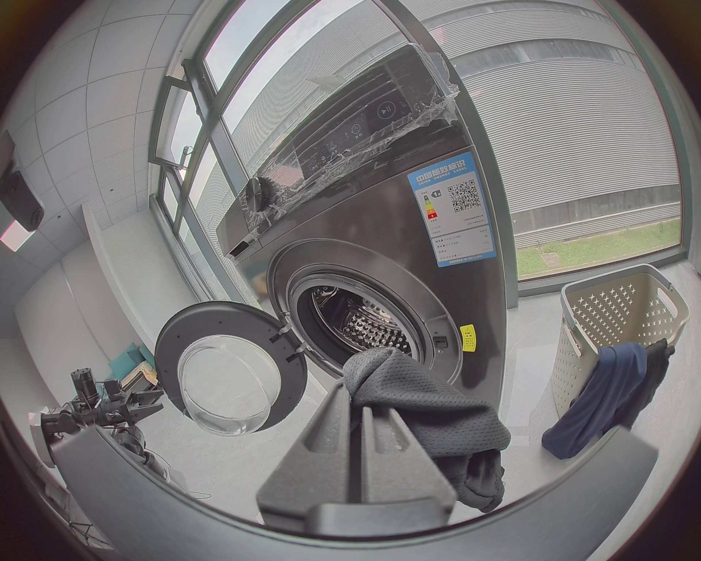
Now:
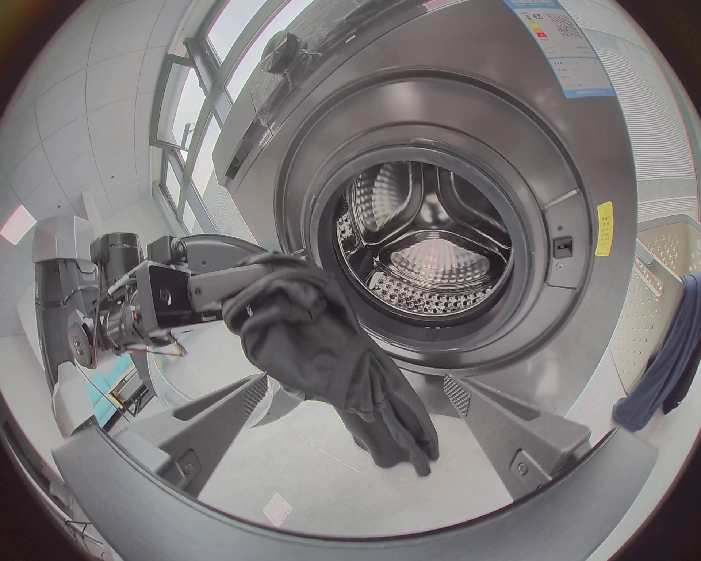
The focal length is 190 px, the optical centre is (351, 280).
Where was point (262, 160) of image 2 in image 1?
[256, 256]
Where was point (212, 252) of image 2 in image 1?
[226, 315]
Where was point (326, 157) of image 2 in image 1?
[298, 269]
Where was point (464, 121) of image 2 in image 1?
[372, 272]
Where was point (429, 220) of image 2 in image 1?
hidden
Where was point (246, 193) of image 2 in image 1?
[246, 269]
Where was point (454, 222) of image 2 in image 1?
hidden
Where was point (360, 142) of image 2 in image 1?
[317, 269]
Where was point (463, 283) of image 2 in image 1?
hidden
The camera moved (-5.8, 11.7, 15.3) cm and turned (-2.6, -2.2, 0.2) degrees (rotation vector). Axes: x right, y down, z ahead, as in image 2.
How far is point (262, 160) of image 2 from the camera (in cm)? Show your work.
In image 1: (256, 256)
Lens distortion: too large to triangulate
Depth: about 25.0 cm
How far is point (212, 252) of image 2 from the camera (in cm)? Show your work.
In image 1: (226, 315)
Lens distortion: too large to triangulate
Depth: about 27.7 cm
